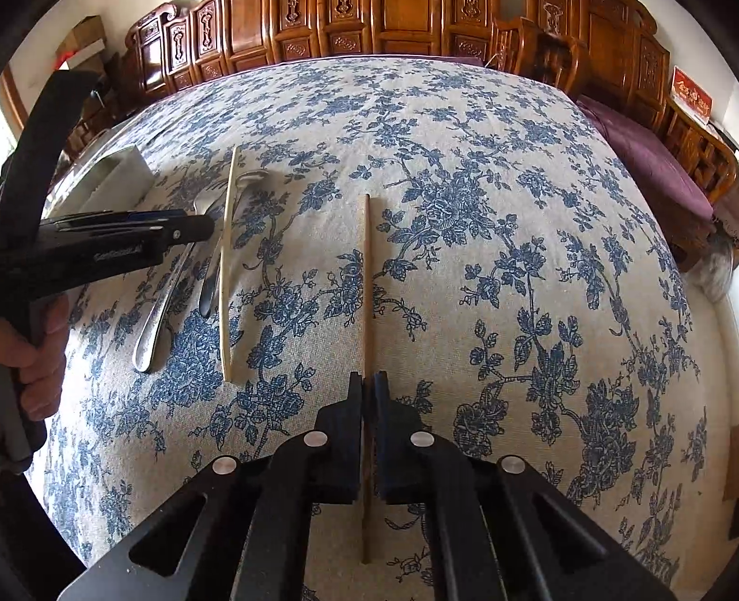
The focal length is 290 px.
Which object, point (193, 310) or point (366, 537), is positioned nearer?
point (366, 537)

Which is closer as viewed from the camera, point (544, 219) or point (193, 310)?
point (193, 310)

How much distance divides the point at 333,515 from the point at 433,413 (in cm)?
6.4

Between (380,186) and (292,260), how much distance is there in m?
0.084

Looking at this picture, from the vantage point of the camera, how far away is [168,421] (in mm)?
121

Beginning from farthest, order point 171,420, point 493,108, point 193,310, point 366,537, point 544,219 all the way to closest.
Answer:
point 493,108 > point 544,219 > point 193,310 > point 171,420 > point 366,537

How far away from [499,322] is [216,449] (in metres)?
0.156

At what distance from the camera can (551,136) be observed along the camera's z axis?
0.246m

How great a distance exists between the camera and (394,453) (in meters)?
0.069

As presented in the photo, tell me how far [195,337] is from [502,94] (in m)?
0.461

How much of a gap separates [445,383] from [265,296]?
10.5 cm

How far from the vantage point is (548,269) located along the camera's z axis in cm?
15.5

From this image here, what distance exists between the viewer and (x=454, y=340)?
13.7 centimetres

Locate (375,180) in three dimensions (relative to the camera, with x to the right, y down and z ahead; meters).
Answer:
(0.004, -0.088, 0.202)

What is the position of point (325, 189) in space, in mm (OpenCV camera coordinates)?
(-32, -80, 199)

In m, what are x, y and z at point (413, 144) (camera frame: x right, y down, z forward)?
(0.038, -0.136, 0.227)

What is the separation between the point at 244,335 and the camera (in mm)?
145

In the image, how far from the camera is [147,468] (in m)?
0.106

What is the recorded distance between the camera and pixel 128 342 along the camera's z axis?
5.78 inches

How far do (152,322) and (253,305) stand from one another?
78 mm

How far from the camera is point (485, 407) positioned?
11.9 cm

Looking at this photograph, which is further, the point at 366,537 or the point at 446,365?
the point at 446,365

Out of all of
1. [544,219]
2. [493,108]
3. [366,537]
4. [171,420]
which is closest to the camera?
[366,537]
